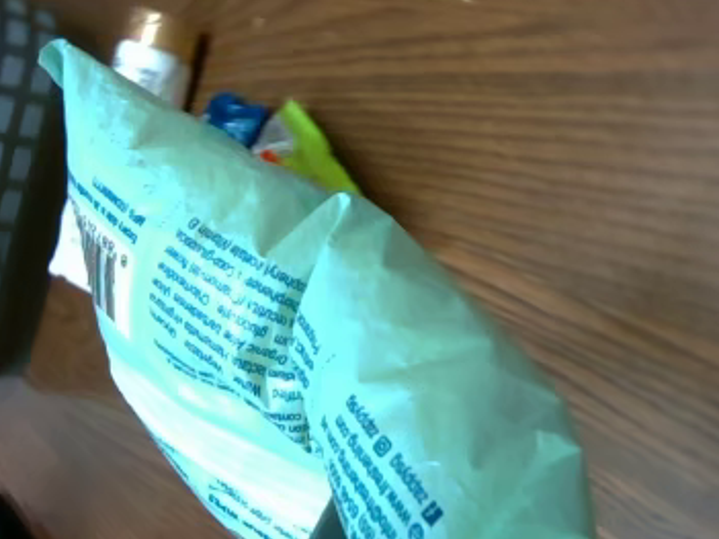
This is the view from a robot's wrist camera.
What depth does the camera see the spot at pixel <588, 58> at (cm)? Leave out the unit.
29
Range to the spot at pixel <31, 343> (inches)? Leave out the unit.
25
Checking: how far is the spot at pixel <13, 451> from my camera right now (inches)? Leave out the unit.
26
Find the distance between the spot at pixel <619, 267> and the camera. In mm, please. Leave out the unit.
278
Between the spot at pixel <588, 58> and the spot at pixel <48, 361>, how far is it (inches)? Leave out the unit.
21
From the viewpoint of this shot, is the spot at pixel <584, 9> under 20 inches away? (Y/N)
Y
